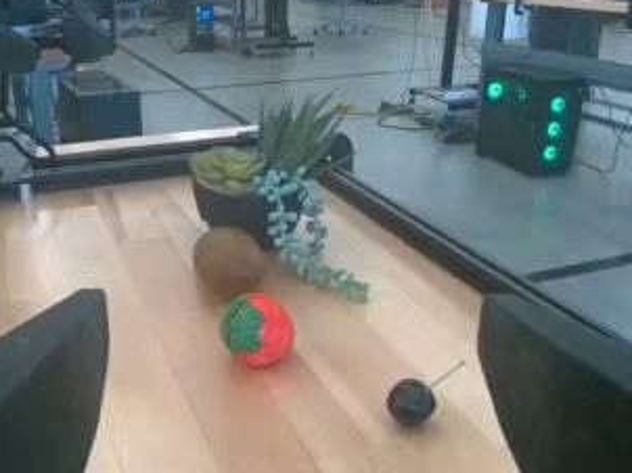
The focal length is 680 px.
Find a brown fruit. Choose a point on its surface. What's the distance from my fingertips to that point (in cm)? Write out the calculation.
Where the fingertips would meet: at (292, 341), depth ≈ 10.9 cm
Brown fruit: at (227, 254), depth ≈ 49.1 cm
Forward = object depth − fingertip depth = 49.1 − 10.9 = 38.2 cm
Right of the fingertips ≈ -1.0 cm
Down from the fingertips ≈ 0.2 cm
Distance = √(forward² + right² + down²) = √(38.2² + (-1.0)² + 0.2²) = 38.2 cm
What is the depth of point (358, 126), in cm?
407.6
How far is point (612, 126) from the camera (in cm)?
342.2
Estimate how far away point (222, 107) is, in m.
3.506
